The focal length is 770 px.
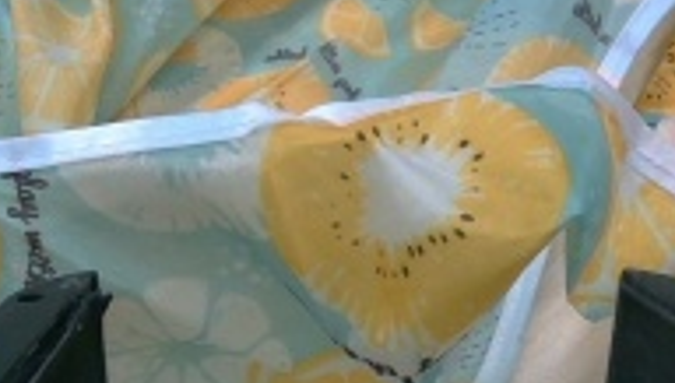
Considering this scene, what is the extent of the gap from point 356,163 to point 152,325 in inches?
2.20

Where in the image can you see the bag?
[258, 195]

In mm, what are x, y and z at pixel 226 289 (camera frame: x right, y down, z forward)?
(-22, 20, 150)

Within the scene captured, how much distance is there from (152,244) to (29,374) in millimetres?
69

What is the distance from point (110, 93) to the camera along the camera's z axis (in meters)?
0.212

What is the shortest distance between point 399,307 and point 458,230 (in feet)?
0.056

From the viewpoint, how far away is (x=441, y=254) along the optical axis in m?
0.125

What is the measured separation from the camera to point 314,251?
131mm

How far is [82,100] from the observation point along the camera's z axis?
0.635ft

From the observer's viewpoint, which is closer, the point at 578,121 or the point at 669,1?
the point at 578,121

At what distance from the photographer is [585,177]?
0.126 metres

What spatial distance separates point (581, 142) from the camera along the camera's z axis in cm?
12.7

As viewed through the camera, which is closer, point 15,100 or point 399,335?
point 399,335

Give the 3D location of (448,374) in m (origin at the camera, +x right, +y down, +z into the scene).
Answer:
(0.025, 0.042, 0.175)

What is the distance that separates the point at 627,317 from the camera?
0.093 metres

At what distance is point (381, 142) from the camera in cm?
12.6

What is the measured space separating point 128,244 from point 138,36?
0.090m

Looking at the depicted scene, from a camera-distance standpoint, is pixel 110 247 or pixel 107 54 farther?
pixel 107 54
